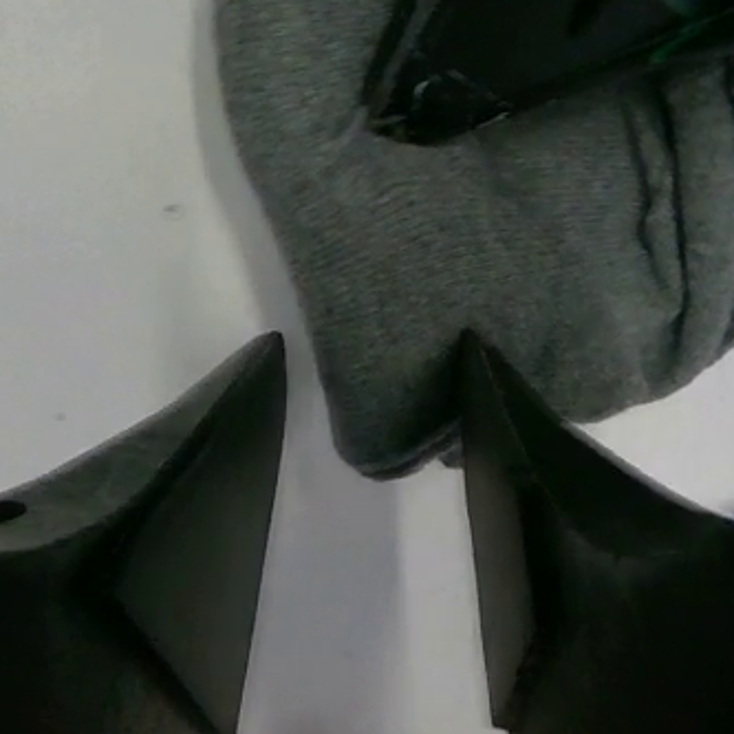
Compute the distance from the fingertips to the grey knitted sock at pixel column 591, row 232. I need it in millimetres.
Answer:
~49 millimeters
